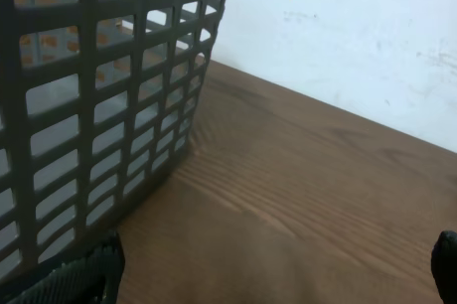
how far left right up down to get on the basket @ (86,30)
Measure in millimetres. A rough figure will do.

83 millimeters left and 51 millimeters up

how far forward must the claw go to be level with the basket @ (86,30)
Measure in millimetres. A rough figure will do.

77 millimeters

